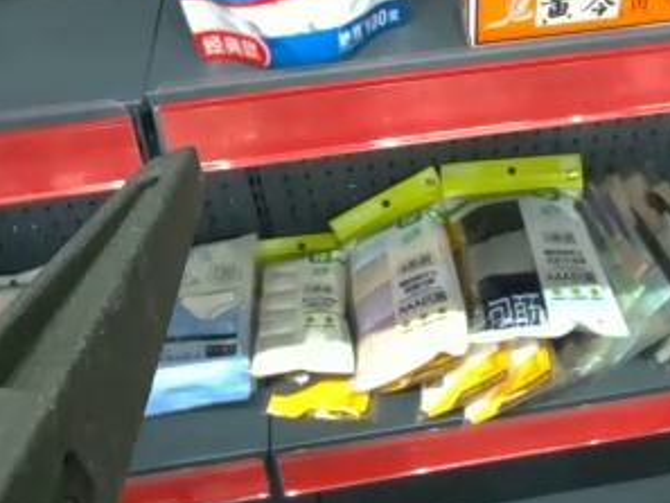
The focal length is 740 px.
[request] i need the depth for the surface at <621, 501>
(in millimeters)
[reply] 1118 millimeters
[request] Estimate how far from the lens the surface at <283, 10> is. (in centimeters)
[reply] 38.2 centimeters
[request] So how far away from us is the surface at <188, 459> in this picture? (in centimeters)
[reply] 73.0 centimeters
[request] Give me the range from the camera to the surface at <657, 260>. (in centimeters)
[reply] 79.8 centimeters
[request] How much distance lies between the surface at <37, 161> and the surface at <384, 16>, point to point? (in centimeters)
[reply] 20.2 centimeters
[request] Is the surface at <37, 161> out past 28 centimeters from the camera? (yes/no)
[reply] yes
